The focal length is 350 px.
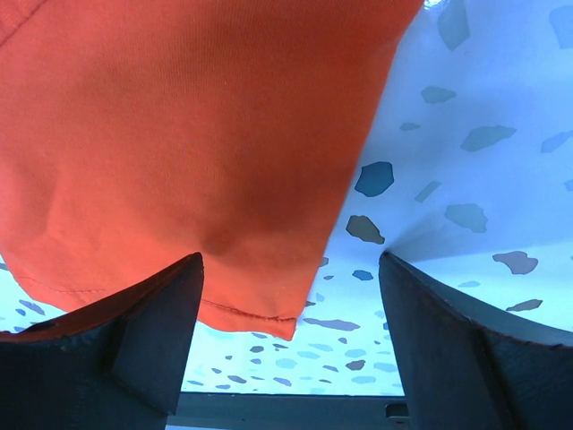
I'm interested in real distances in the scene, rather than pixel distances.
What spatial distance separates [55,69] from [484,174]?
0.438 feet

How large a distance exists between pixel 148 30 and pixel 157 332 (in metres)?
0.081

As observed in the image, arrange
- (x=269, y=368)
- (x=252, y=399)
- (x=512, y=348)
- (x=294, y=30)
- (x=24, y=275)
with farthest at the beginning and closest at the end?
(x=252, y=399) → (x=269, y=368) → (x=24, y=275) → (x=294, y=30) → (x=512, y=348)

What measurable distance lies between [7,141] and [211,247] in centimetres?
8.3

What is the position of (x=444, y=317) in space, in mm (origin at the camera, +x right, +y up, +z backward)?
(37, -24, -85)

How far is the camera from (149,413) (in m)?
0.094

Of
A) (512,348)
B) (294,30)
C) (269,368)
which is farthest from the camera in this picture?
(269,368)

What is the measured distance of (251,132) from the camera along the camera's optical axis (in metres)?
0.108

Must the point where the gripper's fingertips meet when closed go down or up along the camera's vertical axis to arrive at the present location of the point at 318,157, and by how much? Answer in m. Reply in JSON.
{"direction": "up", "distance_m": 0.038}

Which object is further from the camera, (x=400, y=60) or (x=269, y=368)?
(x=269, y=368)

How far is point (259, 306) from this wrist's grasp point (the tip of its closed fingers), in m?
0.050

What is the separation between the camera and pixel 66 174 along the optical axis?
13.4 centimetres

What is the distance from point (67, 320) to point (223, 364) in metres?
0.209

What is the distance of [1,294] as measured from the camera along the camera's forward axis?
0.749 feet

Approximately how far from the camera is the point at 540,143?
100 mm

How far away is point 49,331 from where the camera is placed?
6.9 centimetres

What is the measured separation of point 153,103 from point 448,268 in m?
0.128

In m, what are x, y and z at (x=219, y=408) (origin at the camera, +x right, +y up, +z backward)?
(-0.076, -0.192, -0.357)

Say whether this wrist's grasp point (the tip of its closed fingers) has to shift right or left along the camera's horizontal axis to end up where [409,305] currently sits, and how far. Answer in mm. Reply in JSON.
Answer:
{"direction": "right", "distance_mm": 38}

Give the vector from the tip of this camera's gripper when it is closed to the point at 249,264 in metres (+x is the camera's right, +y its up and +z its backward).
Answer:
(-0.018, -0.002, -0.007)

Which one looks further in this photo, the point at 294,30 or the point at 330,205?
the point at 330,205

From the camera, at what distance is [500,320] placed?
0.258 ft

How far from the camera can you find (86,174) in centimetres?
13.2

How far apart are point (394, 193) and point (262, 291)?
0.280 feet

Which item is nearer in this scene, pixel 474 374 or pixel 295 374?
pixel 474 374

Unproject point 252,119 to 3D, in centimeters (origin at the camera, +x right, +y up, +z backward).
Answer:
(-1.2, 3.0, -10.5)

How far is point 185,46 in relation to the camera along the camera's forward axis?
92 mm
